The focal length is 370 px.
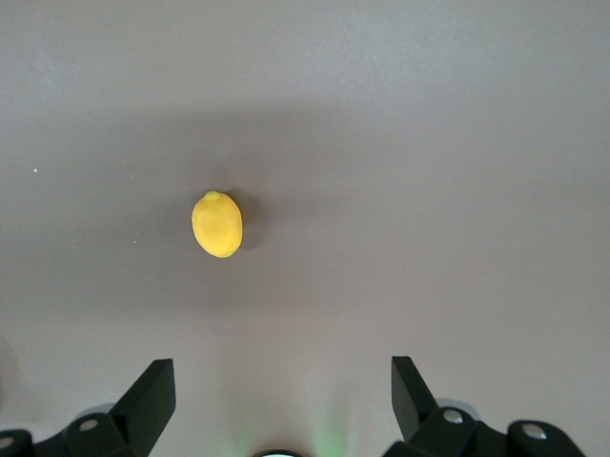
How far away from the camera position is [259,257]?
0.539 meters

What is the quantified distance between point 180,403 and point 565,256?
2.173ft

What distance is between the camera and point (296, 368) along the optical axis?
2.004 feet

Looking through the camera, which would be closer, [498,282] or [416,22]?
[416,22]

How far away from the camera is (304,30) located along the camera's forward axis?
43.0 cm

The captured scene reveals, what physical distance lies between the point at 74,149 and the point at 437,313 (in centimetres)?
56.7

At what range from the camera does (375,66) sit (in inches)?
17.40

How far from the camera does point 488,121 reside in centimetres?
46.1

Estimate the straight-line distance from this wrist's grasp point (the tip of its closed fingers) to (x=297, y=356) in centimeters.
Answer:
46.2

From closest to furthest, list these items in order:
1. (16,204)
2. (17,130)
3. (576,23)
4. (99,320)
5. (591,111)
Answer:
(576,23) < (591,111) < (17,130) < (16,204) < (99,320)

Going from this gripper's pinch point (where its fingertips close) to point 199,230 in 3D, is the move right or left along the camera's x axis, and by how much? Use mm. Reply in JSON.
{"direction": "left", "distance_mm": 128}

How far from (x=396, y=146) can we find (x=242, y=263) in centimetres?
27.2

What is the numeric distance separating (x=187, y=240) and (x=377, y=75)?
341 mm

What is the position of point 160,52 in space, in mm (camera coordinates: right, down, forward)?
(-178, -215, 444)

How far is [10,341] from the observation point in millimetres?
609

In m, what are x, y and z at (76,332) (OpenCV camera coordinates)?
(-0.378, 0.169, 0.599)

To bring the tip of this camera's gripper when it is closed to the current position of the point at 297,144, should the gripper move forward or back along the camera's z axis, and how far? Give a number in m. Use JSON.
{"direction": "forward", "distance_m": 0.315}

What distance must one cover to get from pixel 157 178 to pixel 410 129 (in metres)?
0.341

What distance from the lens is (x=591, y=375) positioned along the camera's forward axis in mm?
597

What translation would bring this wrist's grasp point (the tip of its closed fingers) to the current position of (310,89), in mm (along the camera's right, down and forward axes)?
(14, -233, 290)

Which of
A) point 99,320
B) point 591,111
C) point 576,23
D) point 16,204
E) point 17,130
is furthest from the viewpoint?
point 99,320

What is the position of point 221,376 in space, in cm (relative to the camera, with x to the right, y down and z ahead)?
(-14.5, 24.9, 62.2)

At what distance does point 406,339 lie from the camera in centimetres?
58.3

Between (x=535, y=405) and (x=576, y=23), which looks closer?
(x=576, y=23)

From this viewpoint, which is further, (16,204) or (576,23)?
(16,204)

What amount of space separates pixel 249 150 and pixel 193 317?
0.281 meters

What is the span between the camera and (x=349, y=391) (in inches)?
24.60
